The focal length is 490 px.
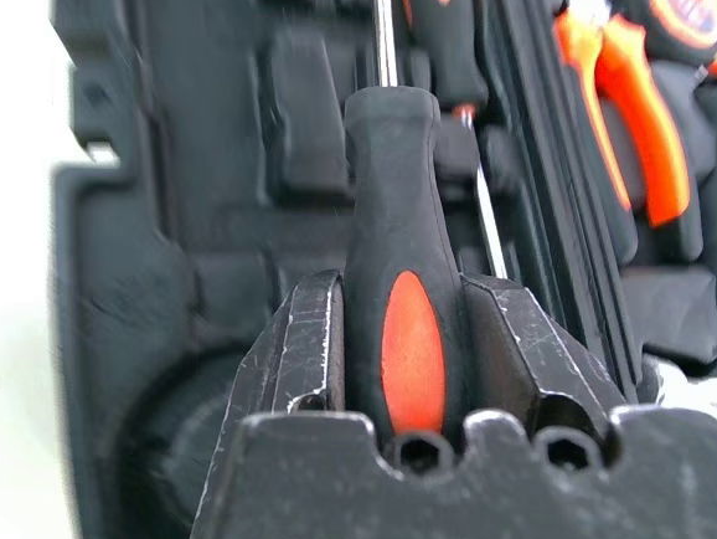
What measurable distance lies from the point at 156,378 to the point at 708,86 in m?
0.255

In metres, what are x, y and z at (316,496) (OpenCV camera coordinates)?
(-0.004, 0.020, 0.043)

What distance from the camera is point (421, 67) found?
0.169 metres

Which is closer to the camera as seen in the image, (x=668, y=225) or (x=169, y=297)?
(x=169, y=297)

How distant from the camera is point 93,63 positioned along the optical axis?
0.126 m

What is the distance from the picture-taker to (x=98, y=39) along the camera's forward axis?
0.129m

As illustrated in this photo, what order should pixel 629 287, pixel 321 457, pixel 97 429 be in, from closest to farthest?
pixel 321 457 → pixel 97 429 → pixel 629 287

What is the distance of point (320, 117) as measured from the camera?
147mm

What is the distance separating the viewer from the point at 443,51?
172mm

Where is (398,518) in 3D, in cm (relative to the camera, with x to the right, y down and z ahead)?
(0.3, 2.1, 4.1)

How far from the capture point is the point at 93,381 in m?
0.107

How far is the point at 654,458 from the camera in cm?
4.5

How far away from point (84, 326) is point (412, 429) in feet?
0.259

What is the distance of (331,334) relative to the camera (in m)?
0.071

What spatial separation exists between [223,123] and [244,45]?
3.1 cm

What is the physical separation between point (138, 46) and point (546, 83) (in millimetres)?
135

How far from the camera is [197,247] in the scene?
133mm

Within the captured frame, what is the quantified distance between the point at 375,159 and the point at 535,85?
113 millimetres

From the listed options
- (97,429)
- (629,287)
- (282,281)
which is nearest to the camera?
(97,429)

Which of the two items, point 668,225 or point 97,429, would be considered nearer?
point 97,429

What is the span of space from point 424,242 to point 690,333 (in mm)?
143

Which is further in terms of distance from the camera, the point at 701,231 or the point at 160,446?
the point at 701,231

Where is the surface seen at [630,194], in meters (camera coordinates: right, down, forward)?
(0.104, -0.029, 0.185)
